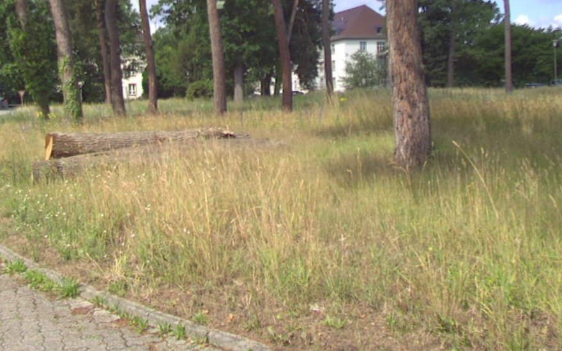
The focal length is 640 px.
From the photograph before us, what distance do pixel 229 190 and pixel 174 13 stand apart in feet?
230

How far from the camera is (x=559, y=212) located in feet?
17.1

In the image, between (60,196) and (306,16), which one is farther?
(306,16)

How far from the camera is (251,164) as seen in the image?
784 cm

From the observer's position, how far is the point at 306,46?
70326 mm

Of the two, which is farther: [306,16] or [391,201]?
[306,16]

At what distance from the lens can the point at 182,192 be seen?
6.12 meters

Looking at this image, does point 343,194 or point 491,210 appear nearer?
point 491,210

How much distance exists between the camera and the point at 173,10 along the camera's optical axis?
68.1 m

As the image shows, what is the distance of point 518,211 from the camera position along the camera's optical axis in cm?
547

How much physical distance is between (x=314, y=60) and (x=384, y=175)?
64461 mm

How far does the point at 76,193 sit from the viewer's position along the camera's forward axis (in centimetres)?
682

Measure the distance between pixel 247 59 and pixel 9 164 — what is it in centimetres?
5739

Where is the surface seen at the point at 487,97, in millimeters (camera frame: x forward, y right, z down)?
(14531, 4497, -1703)

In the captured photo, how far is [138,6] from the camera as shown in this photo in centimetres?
2987

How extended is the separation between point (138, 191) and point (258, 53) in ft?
199

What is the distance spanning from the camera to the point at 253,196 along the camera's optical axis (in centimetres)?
643

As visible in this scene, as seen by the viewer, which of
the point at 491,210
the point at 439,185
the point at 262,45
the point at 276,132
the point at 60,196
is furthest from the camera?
the point at 262,45

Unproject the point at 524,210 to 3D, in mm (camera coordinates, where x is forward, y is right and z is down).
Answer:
(5165, 1831, 242)

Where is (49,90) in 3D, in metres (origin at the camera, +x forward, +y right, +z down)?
(28.28, -10.70, -3.75)

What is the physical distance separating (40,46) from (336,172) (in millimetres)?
23684

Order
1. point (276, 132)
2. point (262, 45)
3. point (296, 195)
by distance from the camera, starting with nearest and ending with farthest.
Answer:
point (296, 195) → point (276, 132) → point (262, 45)

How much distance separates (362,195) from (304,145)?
399cm
